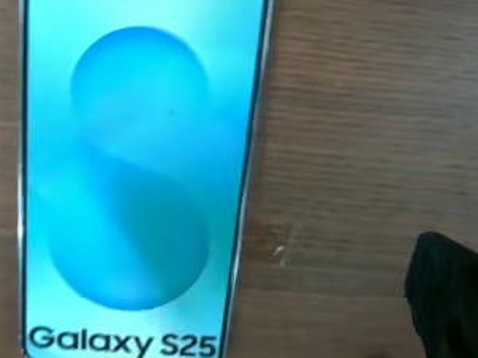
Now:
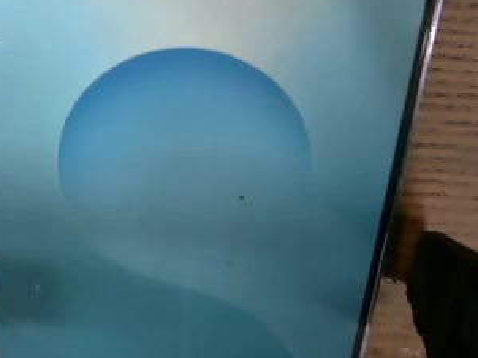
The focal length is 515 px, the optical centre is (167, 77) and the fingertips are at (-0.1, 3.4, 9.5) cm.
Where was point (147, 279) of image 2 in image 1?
[118, 162]
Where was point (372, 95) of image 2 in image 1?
[237, 55]
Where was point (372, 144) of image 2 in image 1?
[239, 84]
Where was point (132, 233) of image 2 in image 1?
[110, 133]
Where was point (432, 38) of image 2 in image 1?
[269, 27]
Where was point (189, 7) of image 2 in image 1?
[142, 5]
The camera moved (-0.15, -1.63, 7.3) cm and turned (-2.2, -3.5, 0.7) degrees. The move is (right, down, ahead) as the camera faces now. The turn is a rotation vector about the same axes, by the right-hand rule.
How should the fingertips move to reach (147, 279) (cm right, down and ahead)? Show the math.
Same point in image 1: (118, 162)
Lens distortion: small
Without the rotation = (118, 162) rotated by (2.2, 3.5, -0.7) degrees = (151, 142)
Shift in y = 142 - 279 = -137 px
Pixels from centre = 142 - 77 = 65 px
Depth = (focal length × move down - pixels from centre × move ahead) / shift = (515 × (-1.63) - 65 × 7.3) / (-137) = (-839.45 - 474.5) / (-137) = -1313.95 / (-137) = 9.6 cm
Right of the camera = (x - centre x) × depth / focal length = (147 - 167) × 9.6 / 515 = -0.4 cm
Down from the camera = (y - centre y) × depth / focal length = (279 - 77) × 9.6 / 515 = 3.8 cm
From the fingertips = (right, down, depth) - fingertips = (-0.4, 3.8, 9.6) - (-0.1, 3.4, 9.5) = (-0.3, 0.4, 0.1) cm
Between the fingers? yes
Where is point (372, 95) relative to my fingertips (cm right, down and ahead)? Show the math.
Same point in image 1: (237, 55)
Lens distortion: small
Without the rotation = (237, 55) rotated by (2.2, 3.5, -0.7) degrees = (269, 34)
Shift in x = 269 - 372 = -103 px
Pixels from centre = 269 - 167 = 102 px
Depth = (focal length × move right - pixels from centre × move ahead) / shift = (515 × (-0.15) - 102 × 7.3) / (-103) = (-77.25 - 744.6) / (-103) = -821.85 / (-103) = 8.0 cm
Right of the camera = (x - centre x) × depth / focal length = (372 - 167) × 8.0 / 515 = 3.2 cm
Down from the camera = (y - centre y) × depth / focal length = (95 - 77) × 8.0 / 515 = 0.3 cm
From the fingertips = (right, down, depth) - fingertips = (3.2, 0.3, 8.0) - (-0.1, 3.4, 9.5) = (3.3, -3.1, -1.5) cm
Between the fingers? no
